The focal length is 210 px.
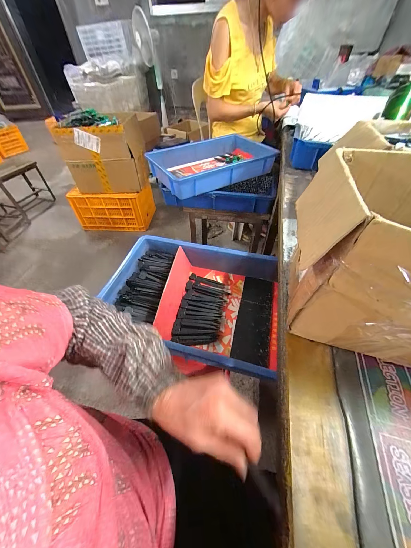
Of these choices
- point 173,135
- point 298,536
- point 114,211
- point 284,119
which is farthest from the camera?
point 173,135

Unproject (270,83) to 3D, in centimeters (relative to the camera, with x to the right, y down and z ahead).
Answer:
(33.4, -97.8, 112.6)

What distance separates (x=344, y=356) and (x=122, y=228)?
1626 millimetres

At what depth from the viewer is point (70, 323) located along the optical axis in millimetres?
276

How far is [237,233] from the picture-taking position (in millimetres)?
1452

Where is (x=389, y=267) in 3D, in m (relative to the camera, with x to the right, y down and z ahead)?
(0.138, -0.004, 0.158)

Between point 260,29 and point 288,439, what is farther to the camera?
point 260,29

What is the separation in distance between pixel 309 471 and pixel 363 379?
12.1 cm

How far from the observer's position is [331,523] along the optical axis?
6.41 inches

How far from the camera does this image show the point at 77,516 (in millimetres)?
156

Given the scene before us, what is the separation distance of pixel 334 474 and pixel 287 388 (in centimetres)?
7.6

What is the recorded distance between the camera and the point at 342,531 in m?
0.16

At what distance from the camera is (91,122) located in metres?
1.28

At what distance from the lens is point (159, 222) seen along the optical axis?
1.69 m

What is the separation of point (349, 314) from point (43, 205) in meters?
2.63

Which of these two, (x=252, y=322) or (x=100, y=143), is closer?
(x=252, y=322)

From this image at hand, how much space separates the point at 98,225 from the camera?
159.5 centimetres

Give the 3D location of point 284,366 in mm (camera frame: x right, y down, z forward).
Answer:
(99, 117, 255)

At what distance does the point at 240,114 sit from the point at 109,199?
96.6 centimetres

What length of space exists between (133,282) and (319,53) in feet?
7.74

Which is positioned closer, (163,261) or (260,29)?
(163,261)

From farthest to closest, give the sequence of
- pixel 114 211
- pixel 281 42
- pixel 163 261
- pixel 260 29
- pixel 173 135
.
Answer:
1. pixel 173 135
2. pixel 281 42
3. pixel 114 211
4. pixel 260 29
5. pixel 163 261

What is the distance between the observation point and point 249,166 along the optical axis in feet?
2.58
